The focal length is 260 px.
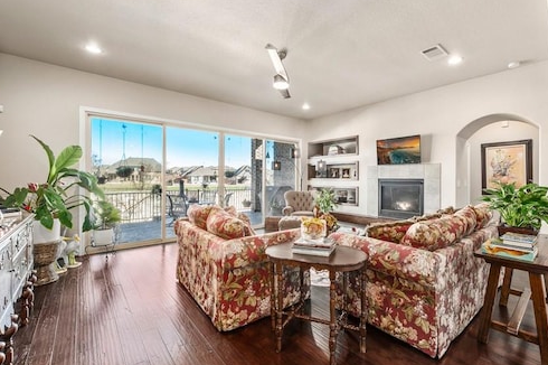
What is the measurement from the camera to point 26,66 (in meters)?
4.20

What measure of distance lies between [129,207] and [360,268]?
15.6ft

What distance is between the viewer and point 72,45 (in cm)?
364

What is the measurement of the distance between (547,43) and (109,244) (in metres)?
6.83

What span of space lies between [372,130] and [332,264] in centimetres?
471

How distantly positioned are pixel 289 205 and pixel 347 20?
13.7 feet

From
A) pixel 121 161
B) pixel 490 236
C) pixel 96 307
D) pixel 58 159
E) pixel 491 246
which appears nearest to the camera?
pixel 491 246

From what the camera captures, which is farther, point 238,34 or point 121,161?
point 121,161

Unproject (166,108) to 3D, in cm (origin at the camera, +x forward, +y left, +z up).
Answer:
(529, 200, 143)

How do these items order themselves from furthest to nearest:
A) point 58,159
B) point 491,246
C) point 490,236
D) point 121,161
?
point 121,161 → point 58,159 → point 490,236 → point 491,246

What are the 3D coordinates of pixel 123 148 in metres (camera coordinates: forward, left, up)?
(5.07, 2.63, 0.62)

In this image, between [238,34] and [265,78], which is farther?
[265,78]

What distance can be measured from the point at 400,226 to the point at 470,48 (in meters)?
2.76

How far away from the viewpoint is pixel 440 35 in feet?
9.29

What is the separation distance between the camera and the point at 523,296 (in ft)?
6.29

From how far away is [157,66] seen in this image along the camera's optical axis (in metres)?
4.17

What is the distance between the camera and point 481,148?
5.97 m

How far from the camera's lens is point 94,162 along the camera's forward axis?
483 centimetres

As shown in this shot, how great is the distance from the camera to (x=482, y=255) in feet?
5.89

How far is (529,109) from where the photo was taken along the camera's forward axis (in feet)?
11.4

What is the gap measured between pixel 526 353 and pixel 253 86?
16.0 ft

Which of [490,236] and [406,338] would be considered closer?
[406,338]

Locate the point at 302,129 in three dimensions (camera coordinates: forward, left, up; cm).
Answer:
(733, -87, 151)
